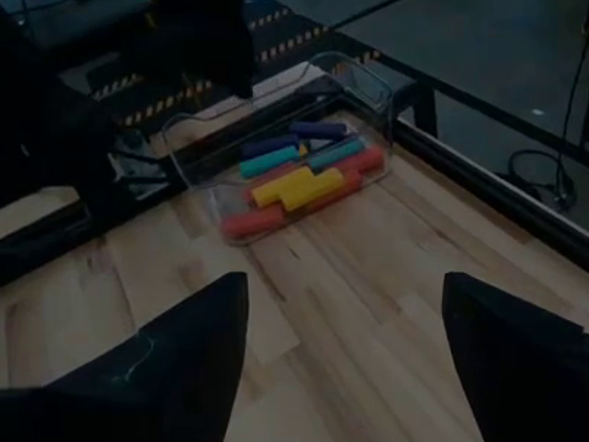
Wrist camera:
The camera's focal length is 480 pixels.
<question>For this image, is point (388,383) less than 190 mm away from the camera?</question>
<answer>nope</answer>
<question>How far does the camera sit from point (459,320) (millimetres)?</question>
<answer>97</answer>
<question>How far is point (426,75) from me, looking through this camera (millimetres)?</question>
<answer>2359</answer>
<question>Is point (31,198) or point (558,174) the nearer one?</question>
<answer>point (31,198)</answer>
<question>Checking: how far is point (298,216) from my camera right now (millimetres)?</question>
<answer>574</answer>
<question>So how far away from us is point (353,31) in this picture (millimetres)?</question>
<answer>2910</answer>
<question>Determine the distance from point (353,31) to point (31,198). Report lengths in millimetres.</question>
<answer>2561</answer>
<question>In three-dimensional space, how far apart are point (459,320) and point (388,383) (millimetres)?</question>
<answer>333</answer>
